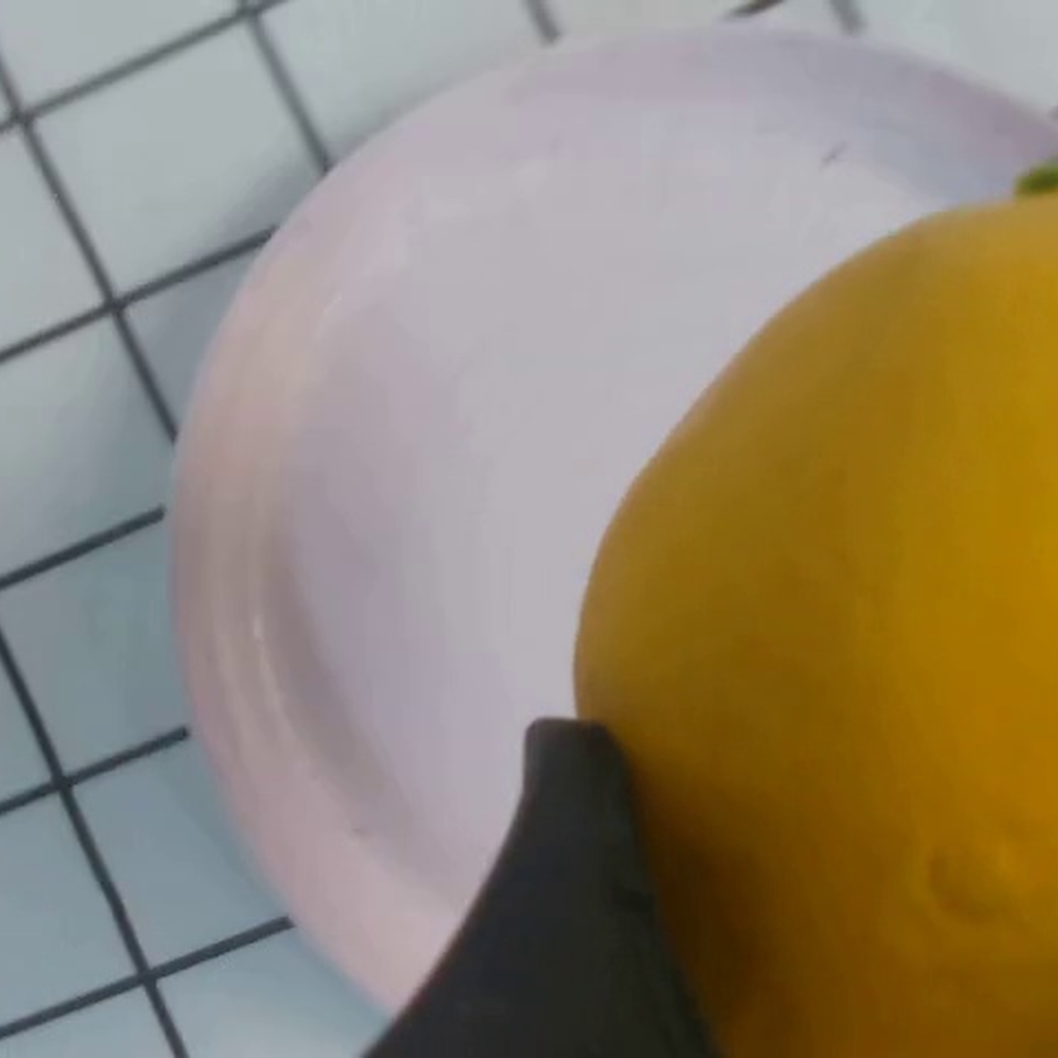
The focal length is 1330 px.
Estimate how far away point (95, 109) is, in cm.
25.7
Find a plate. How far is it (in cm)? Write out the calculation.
Position in the image: (488, 318)
Edges: (213, 760), (851, 44)
Apparent span = √((851 − 213)² + (760 − 44)²) = 959 px
Actual span ≈ 16.2 cm
Depth = focal length × actual span / apparent span = 1330 × 16.2 / 959 = 22.5 cm
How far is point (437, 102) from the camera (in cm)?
23.0
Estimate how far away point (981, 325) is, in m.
0.09
